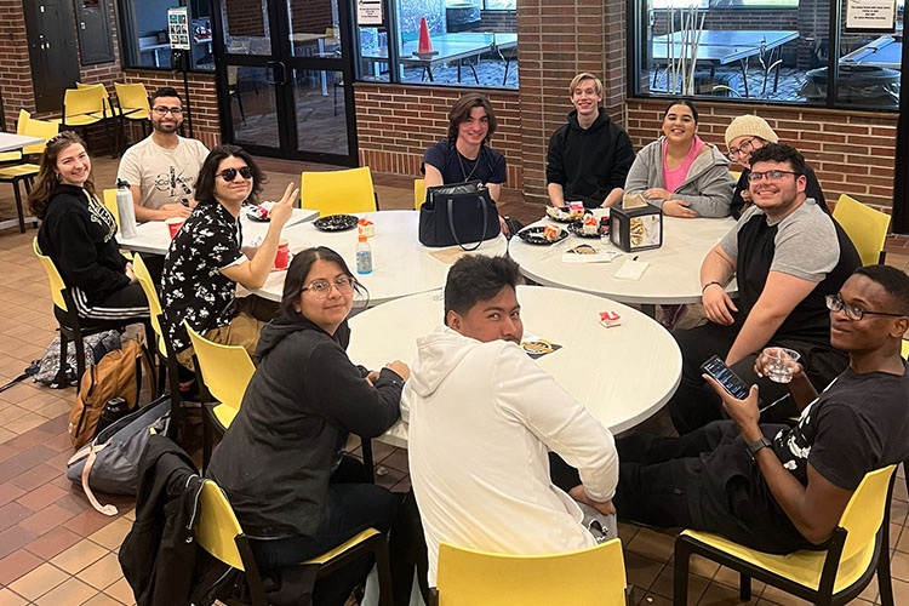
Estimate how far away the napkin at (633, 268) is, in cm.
418.9
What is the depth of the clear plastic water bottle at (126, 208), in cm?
505.1
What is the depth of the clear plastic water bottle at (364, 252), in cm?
432.8
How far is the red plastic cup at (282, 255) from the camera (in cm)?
439.8
